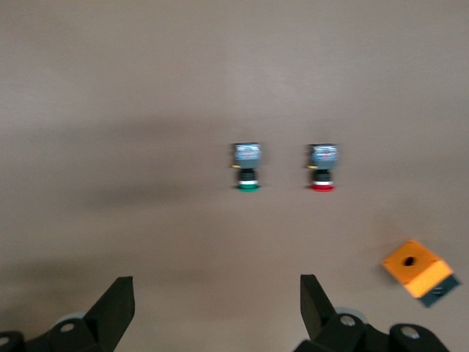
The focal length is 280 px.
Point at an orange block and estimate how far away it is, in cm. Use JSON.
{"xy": [417, 268], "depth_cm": 47.5}
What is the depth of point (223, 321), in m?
0.556
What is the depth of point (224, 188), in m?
0.487
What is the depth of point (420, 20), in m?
0.431
